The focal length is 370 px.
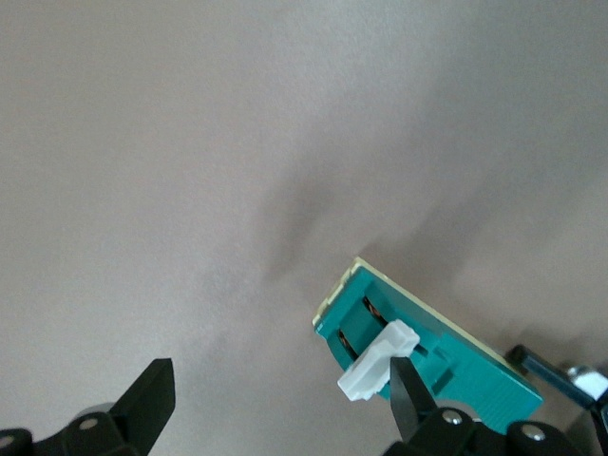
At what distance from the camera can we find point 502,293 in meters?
0.211

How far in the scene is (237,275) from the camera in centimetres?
21.9

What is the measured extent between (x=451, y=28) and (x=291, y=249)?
0.145 meters

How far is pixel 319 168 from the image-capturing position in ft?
0.673

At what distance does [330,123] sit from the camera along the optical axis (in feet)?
0.657

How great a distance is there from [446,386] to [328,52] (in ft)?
0.599

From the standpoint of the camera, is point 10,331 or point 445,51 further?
point 10,331

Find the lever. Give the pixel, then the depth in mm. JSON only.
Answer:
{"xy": [377, 358], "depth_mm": 160}

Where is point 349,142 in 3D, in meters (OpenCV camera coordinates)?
(0.023, -0.047, 0.202)

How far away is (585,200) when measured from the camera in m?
0.199

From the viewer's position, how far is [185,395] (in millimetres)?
236

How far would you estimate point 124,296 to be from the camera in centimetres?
22.7

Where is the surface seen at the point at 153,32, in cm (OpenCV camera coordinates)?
(-8.3, -10.7, 19.9)

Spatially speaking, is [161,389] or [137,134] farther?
[137,134]

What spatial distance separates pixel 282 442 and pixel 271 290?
10.4 centimetres

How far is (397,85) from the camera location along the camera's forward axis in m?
0.195

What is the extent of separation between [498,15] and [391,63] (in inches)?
2.26

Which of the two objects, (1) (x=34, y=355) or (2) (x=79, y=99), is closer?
(2) (x=79, y=99)
